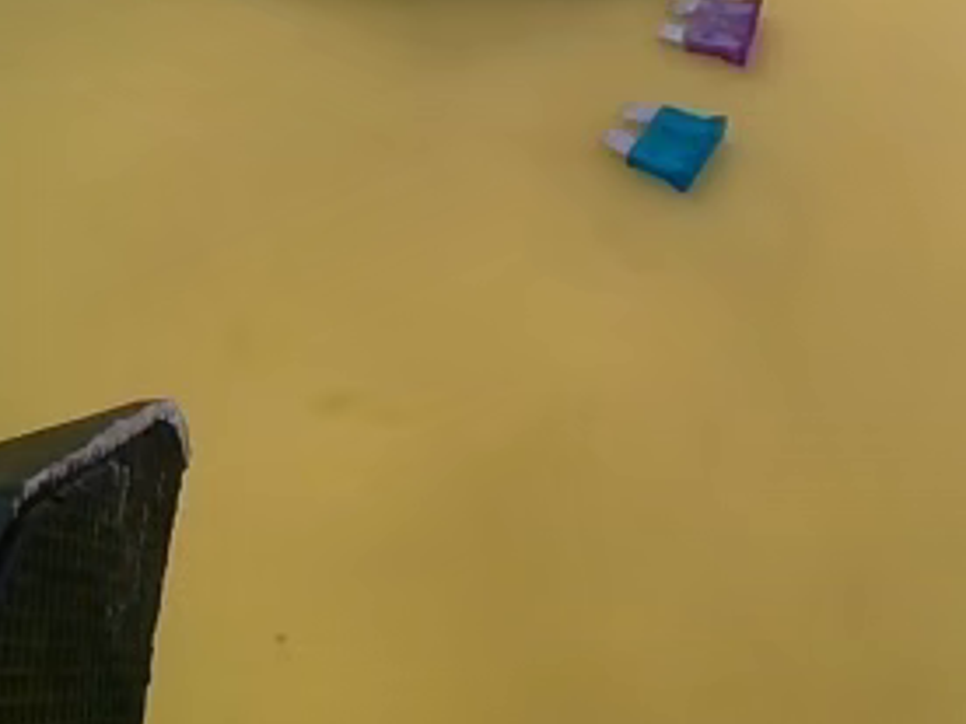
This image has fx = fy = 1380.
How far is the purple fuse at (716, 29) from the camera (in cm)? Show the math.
True size ≈ 1.8 cm
Edge pixels: (667, 24), (757, 34)
Apparent size = √((757 − 667)² + (34 − 24)²) = 91 px
Depth = focal length × true size / apparent size = 1380 × 1.8 / 91 = 27.3 cm
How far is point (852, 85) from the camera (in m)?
0.264
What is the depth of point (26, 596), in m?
0.073
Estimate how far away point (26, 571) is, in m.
0.073
